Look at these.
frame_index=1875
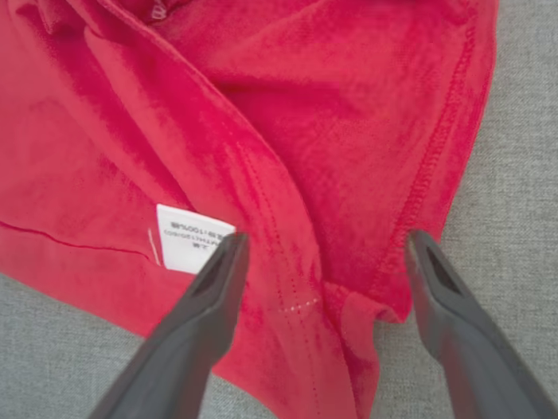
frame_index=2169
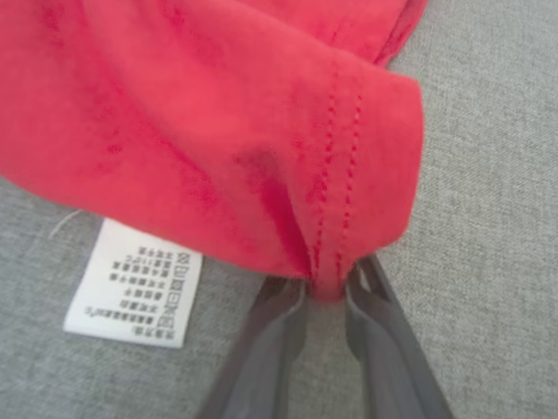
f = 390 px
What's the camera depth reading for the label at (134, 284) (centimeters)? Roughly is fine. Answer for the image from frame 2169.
10cm
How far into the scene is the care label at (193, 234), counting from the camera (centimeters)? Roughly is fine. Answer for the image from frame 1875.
14cm
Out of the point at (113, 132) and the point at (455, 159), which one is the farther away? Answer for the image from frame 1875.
the point at (113, 132)
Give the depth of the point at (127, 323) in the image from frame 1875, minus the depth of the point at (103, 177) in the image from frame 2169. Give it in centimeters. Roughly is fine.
5cm
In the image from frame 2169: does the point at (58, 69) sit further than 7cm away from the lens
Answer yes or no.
yes
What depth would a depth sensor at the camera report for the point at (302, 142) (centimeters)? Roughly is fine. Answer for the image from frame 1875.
16cm
